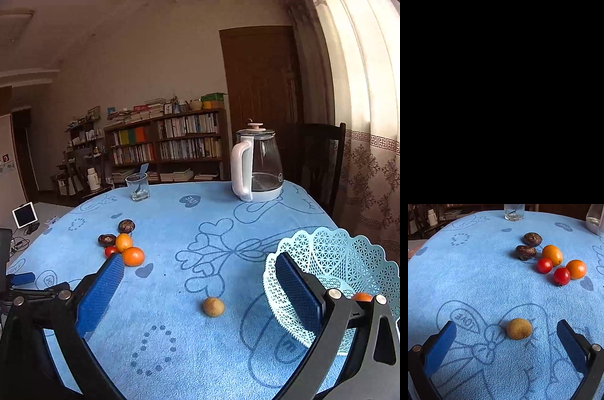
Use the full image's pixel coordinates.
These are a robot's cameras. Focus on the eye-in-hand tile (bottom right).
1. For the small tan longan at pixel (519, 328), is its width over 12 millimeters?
yes
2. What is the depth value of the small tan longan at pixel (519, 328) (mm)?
124
